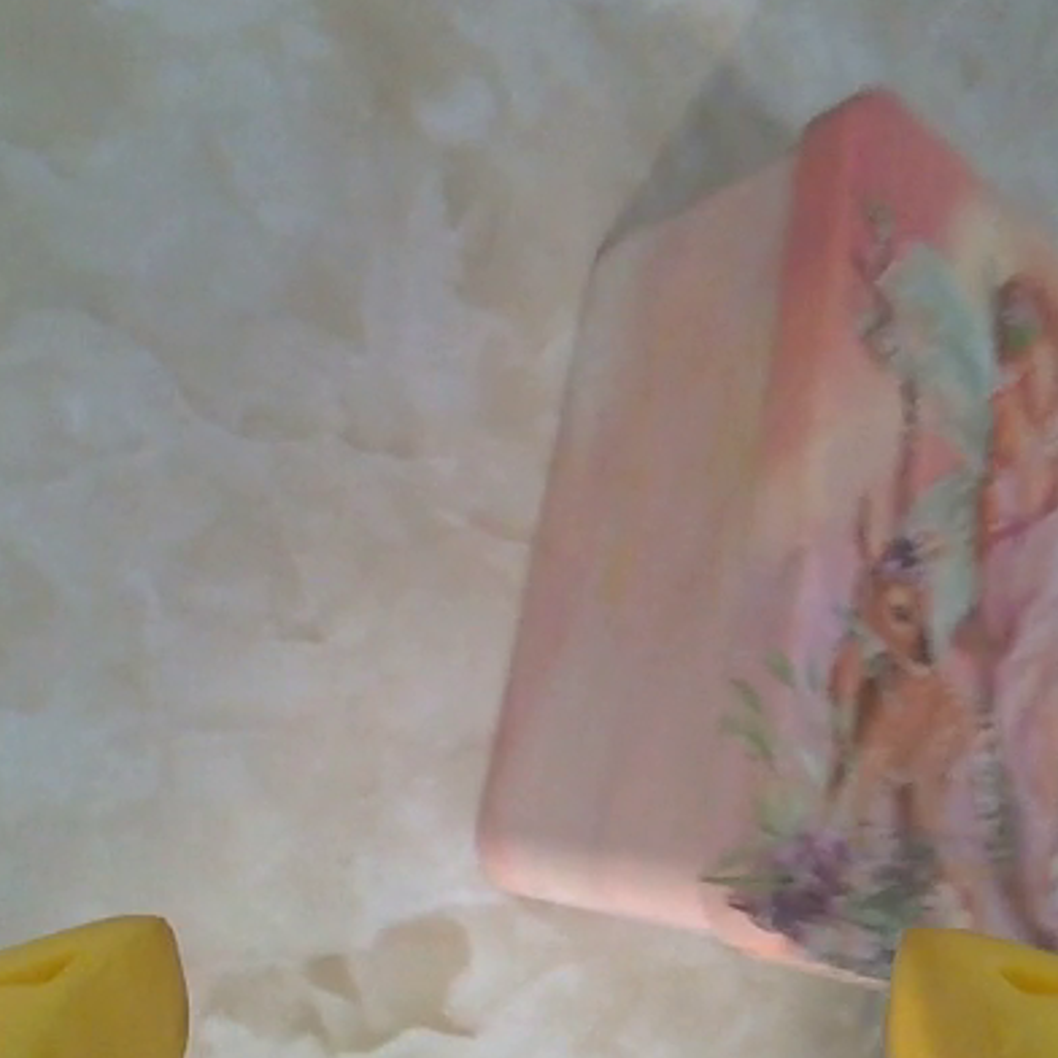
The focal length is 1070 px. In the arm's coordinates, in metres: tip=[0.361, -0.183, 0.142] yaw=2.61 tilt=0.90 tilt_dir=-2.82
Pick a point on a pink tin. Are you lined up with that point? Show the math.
Pink tin: at (908, 611)
Where the gripper would land if it went straight down: (83, 875)
Offset right in the picture ≈ 0.124 m
Offset up in the picture ≈ 0.051 m
Picture right, in the arm's axes = (cos(yaw), sin(yaw)) = (cos(2.61), sin(2.61)) = (-0.862, 0.507)
Picture up, in the arm's axes = (-sin(yaw), cos(yaw)) = (-0.507, -0.862)
Move = offset right × picture right + offset up × picture up = 0.124 × (-0.862, 0.507) + 0.051 × (-0.507, -0.862) = (-0.133, 0.019) m
New position = tip + move = (0.361, -0.183) + (-0.133, 0.019) = (0.228, -0.164) m
Distance to move = √((-0.133)² + 0.019²) = 0.134 m
Lined up (within 0.02 m)? 0.134 ≥ 0.02, so no
